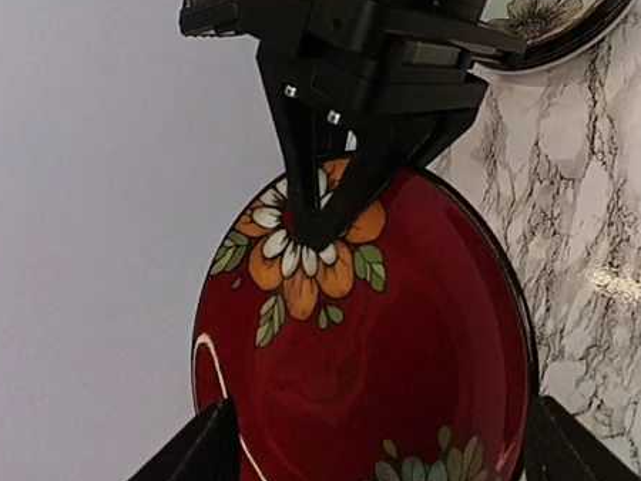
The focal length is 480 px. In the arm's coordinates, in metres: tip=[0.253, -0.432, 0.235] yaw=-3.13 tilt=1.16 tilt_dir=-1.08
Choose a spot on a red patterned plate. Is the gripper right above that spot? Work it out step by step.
Red patterned plate: at (372, 355)
Going straight down, the gripper lands at: (514, 418)
Gap right in the image ≈ -0.056 m
Gap up in the image ≈ 0.027 m
Image right, in the arm's axes = (cos(yaw), sin(yaw)) = (cos(-3.13), sin(-3.13)) = (-1.000, -0.012)
Image up, in the arm's axes = (-sin(yaw), cos(yaw)) = (0.012, -1.000)
Move = gap right × image right + gap up × image up = -0.056 × (-1.000, -0.012) + 0.027 × (0.012, -1.000) = (0.056, -0.026) m
Goal = tip + move = (0.253, -0.432) + (0.056, -0.026) = (0.309, -0.458) m
Length of the move = √(0.056² + (-0.026)²) = 0.062 m
Lined up (within 0.02 m)? 0.062 ≥ 0.02, so no
